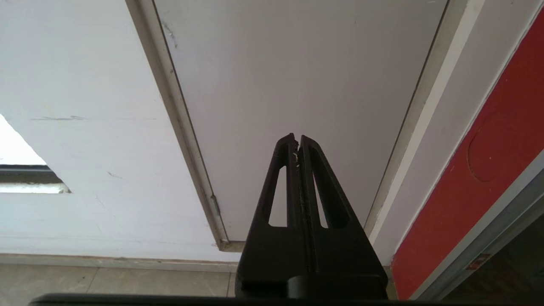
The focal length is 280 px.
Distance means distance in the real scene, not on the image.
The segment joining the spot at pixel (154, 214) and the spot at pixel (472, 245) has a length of 84.2 cm.
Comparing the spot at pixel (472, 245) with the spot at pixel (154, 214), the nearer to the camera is the spot at pixel (472, 245).
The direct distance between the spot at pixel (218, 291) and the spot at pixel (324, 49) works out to 92.4 cm.
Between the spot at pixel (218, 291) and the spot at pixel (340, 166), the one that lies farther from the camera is the spot at pixel (218, 291).
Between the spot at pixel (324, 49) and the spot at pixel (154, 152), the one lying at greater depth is the spot at pixel (154, 152).
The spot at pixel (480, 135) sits 52.1 cm from the camera.
